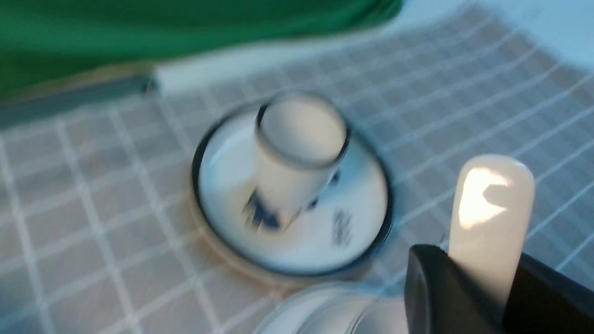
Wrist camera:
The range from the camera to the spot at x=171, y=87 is 454 millimeters.
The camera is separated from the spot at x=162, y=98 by 442 millimeters.
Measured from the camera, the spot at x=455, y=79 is 590 millimeters away.
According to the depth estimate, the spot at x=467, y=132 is 519 millimeters from the camera.
